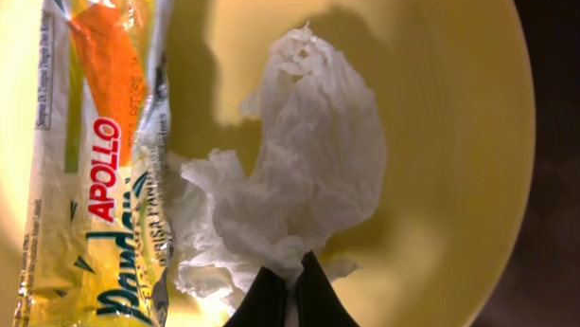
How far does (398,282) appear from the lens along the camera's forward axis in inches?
4.15

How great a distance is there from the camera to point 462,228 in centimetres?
9.7

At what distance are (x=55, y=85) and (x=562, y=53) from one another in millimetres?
152

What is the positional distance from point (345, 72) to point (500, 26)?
40mm

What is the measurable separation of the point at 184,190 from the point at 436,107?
8.6 centimetres

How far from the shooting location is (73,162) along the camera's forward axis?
0.091m

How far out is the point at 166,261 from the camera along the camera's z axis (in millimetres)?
100

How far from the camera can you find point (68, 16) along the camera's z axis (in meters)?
0.091

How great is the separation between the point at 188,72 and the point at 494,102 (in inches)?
3.56

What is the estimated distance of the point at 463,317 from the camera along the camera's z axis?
0.101 metres

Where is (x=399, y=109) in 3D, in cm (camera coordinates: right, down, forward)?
(3.5, -1.7, 9.8)

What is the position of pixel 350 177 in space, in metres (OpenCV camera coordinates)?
(0.020, 0.005, 0.100)

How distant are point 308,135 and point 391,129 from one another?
26 millimetres

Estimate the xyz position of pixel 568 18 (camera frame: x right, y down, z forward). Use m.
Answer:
(0.081, -0.042, 0.091)

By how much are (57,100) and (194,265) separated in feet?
0.219

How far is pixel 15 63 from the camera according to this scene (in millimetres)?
101

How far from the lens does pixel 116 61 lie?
92 mm

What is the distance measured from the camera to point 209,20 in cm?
9.5
